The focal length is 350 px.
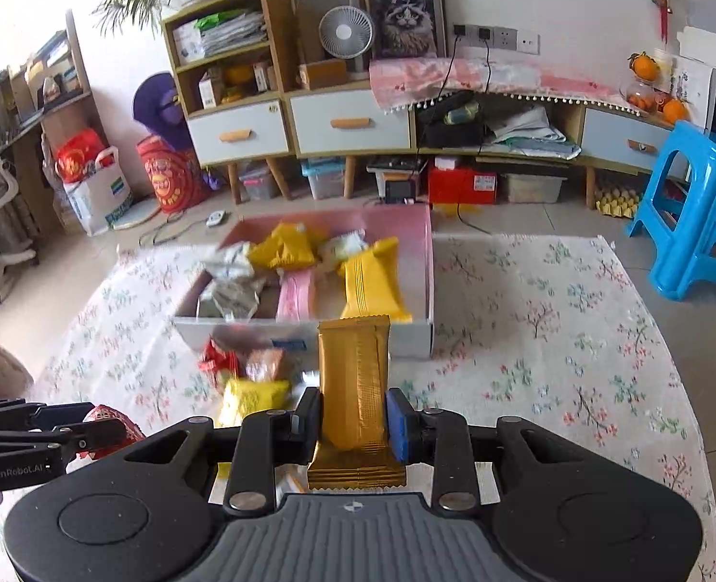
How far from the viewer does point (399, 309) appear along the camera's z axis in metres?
0.294

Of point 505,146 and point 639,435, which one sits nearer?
point 639,435

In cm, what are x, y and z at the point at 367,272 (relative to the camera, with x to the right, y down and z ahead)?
(0.8, -1.7, 32.8)

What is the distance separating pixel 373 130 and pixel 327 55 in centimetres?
32.8

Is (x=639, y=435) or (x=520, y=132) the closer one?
(x=639, y=435)

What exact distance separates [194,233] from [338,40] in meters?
0.851

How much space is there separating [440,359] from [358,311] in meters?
0.084

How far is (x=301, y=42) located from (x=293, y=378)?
112.9 cm

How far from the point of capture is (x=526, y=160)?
994 mm

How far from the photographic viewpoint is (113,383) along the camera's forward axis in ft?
1.074

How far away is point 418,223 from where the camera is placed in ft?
1.425

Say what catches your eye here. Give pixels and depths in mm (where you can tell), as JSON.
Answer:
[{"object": "pink packet", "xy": [296, 296], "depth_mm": 346}, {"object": "gold wrapper", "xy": [354, 390], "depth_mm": 132}, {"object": "table", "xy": [546, 337], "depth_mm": 311}, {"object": "pink box", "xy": [421, 240]}]

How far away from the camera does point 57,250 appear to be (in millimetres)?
1445

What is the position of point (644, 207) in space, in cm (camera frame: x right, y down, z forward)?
(91.2, -28.1, 84.6)

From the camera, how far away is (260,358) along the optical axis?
11.98 inches

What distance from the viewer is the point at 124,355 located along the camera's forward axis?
358mm

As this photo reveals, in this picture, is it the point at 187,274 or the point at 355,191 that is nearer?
the point at 187,274

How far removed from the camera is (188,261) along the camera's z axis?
0.485 metres
